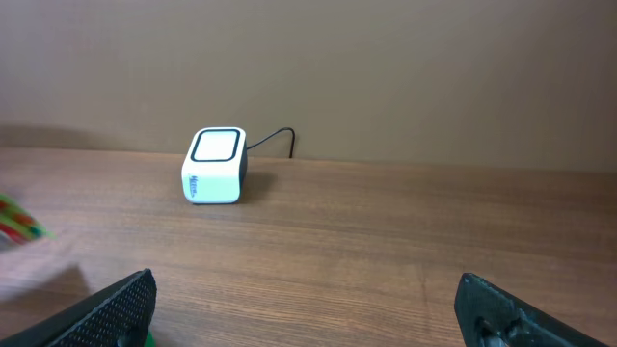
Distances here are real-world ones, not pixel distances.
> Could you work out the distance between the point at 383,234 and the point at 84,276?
Close to 14.4 in.
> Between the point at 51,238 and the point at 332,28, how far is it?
Around 20.6 in, point to point.
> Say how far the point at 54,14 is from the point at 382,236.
roughly 28.3 in
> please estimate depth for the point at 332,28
Looks like 20.6 in.
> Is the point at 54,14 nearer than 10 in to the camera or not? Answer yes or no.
no
